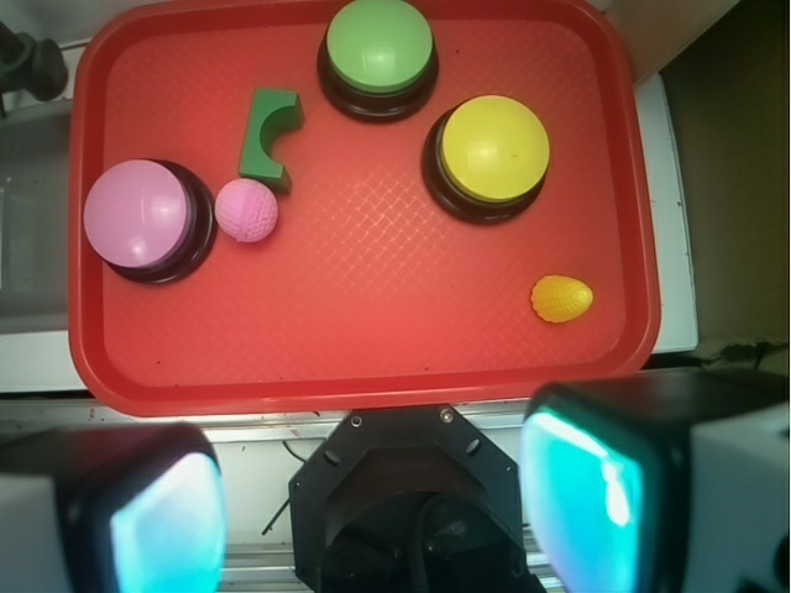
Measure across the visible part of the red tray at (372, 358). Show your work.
Actual size ≈ 40.8 cm
Opposite edges: (71, 208), (648, 208)
Apparent size = 648 − 71 = 577 px
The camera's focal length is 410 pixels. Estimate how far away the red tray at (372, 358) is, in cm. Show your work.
Depth = focal length × actual size / apparent size = 410 × 40.8 / 577 = 29.0 cm
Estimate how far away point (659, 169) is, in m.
0.306
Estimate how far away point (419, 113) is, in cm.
29.6
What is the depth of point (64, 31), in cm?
28.7
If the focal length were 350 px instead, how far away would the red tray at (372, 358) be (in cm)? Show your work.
Depth = focal length × actual size / apparent size = 350 × 40.8 / 577 = 24.7 cm
